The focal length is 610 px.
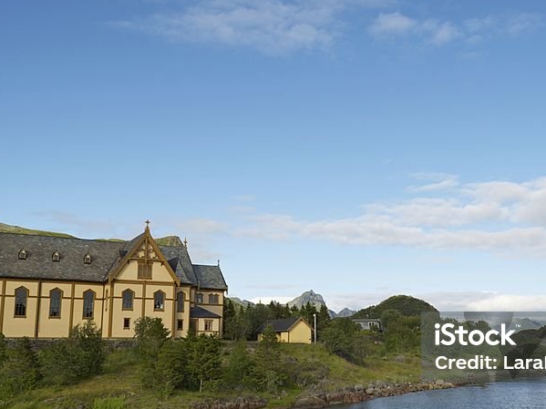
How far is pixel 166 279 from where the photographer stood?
61.9 m

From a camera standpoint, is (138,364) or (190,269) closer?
(138,364)

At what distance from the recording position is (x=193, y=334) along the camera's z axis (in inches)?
2065

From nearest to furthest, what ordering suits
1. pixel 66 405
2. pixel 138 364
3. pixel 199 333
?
1. pixel 66 405
2. pixel 138 364
3. pixel 199 333

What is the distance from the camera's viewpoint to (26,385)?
156ft

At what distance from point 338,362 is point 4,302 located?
1335 inches

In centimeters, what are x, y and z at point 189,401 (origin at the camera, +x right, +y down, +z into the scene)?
(-636, 1506, 4634)

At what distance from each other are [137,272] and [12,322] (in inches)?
470

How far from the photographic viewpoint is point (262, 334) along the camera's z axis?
210ft

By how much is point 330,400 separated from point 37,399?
24712 millimetres

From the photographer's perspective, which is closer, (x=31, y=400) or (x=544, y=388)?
(x=31, y=400)

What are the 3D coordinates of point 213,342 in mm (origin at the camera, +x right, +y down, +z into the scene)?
(-4934, 11622, 51206)

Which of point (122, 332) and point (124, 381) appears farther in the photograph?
point (122, 332)

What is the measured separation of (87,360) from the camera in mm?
49499

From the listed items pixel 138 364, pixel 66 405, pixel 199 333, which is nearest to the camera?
pixel 66 405

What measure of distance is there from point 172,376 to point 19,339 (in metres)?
17.5

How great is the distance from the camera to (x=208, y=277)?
72.4 m

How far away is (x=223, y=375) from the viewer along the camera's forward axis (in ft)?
170

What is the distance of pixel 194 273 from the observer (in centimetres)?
7110

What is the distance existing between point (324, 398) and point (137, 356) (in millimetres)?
17193

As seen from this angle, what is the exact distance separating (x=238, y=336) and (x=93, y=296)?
18.4 metres

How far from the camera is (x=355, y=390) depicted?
59.1 metres

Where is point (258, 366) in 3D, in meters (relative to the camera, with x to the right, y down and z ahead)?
(-1.28, 14.53, 53.88)
